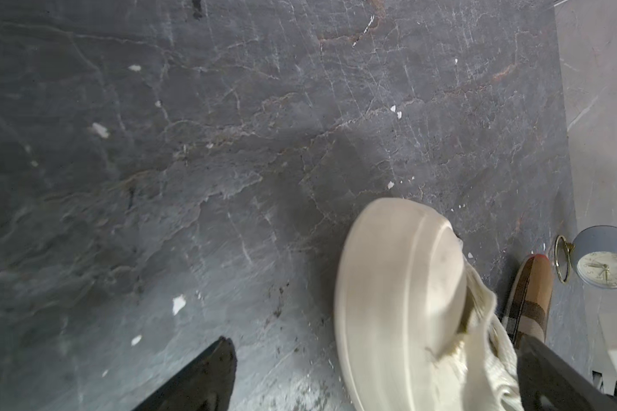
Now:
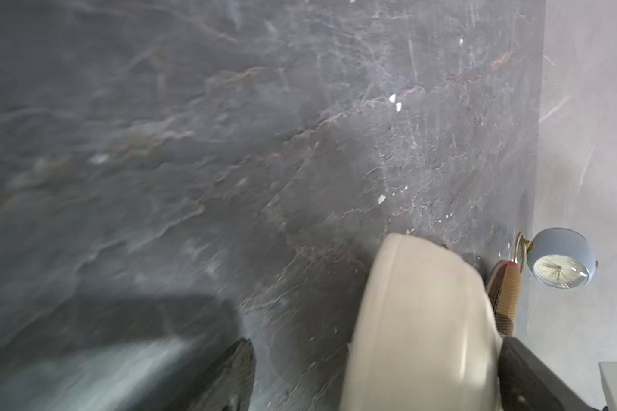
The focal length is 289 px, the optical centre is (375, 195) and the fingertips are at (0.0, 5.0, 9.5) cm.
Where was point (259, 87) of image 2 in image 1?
[293, 105]
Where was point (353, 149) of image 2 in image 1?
[363, 145]
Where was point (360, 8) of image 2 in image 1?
[360, 48]
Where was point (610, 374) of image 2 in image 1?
[604, 320]
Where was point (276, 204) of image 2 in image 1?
[307, 180]
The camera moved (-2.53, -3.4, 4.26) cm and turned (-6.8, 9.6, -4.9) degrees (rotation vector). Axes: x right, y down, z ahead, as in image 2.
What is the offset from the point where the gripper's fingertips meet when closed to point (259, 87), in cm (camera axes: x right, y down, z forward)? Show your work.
Match in image 1: (293, 105)
Lens distortion: small, but non-square pixels can throw off triangulation
Depth by eye ≈ 10.0 cm
Right of the camera ≈ -4.0 cm
Down from the camera ≈ -3.5 cm
From the fingertips = (right, down, depth) − fingertips = (-4.0, -3.5, 10.0) − (0.0, 5.0, 9.5) = (-4.0, -8.5, 0.5) cm
Between the fingers? no
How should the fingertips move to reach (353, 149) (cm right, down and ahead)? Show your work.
Match in image 1: (363, 145)
Lens distortion: small
Without the rotation = (363, 145) rotated by (6.8, -9.6, 4.9) degrees = (319, 104)
Parallax in y = 104 − 149 = -45 px
Pixels from centre = 104 − 195 = -91 px
Depth = (focal length × move down − pixels from centre × move ahead) ÷ parallax = (289 × (-3.4) − (-91) × 4.26) ÷ (-45) = (-982.6 − (-387.66)) ÷ (-45) = -594.94 ÷ (-45) = 13.2 cm
Right of the camera = (x − centre x) × depth ÷ focal length = (353 − 375) × 13.2 ÷ 289 = -1.0 cm
Down from the camera = (y − centre y) × depth ÷ focal length = (149 − 195) × 13.2 ÷ 289 = -2.1 cm
From the fingertips = (right, down, depth) − fingertips = (-1.0, -2.1, 13.2) − (0.0, 5.0, 9.5) = (-1.0, -7.1, 3.7) cm
Between the fingers? no
